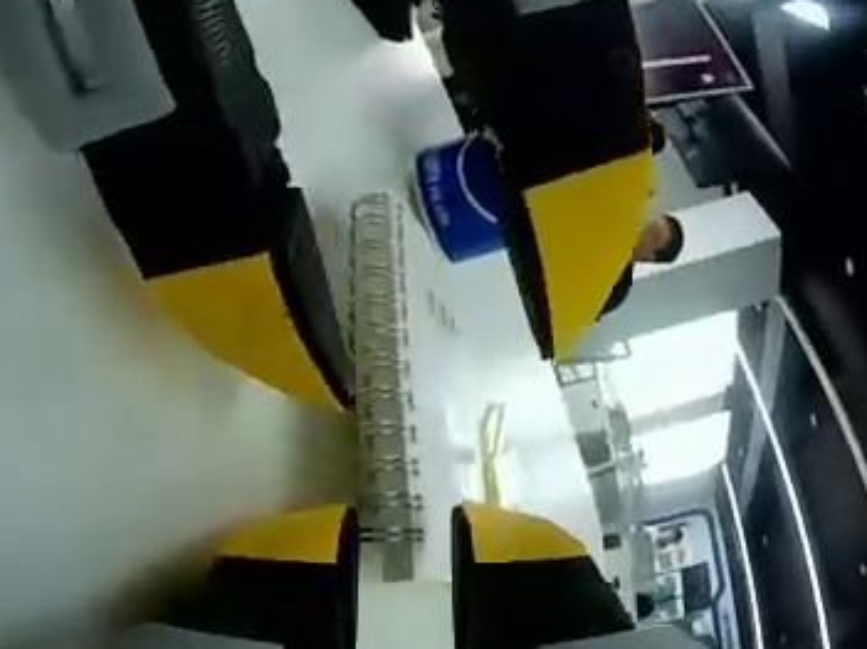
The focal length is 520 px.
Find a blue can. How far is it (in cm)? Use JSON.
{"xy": [458, 173], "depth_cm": 24.1}
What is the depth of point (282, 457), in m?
0.113
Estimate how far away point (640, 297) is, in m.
3.780
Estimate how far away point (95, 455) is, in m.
0.068
